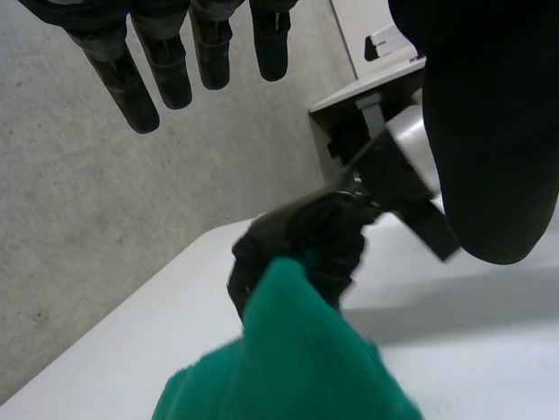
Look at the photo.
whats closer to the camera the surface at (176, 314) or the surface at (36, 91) the surface at (176, 314)
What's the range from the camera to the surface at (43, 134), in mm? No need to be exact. 655 millimeters
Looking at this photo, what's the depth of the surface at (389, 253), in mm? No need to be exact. 453 millimeters
